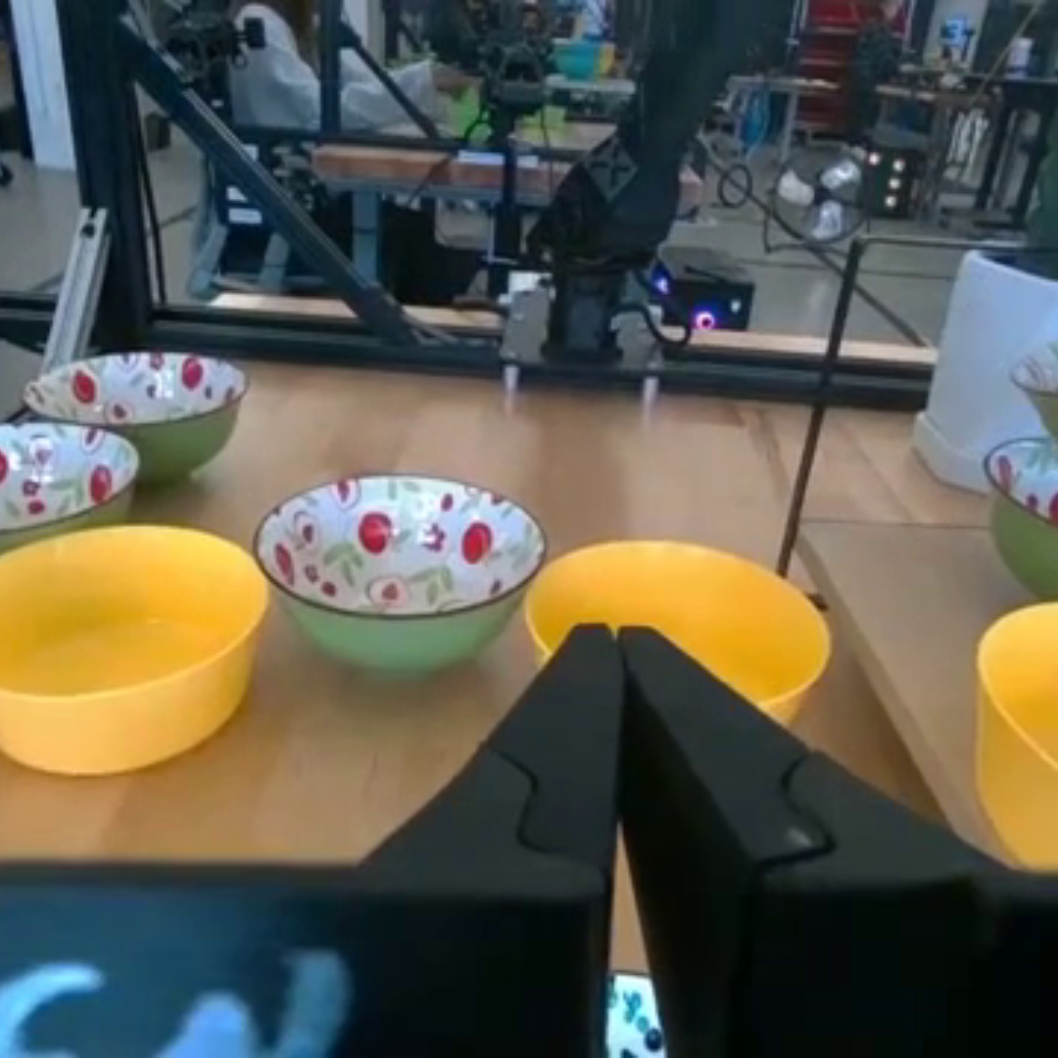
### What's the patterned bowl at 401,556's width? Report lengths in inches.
About 4.5 inches, judging by the image.

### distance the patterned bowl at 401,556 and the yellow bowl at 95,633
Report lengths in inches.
I get 5.5 inches.

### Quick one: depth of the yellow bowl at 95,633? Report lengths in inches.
The camera is 16.3 inches from the yellow bowl at 95,633.

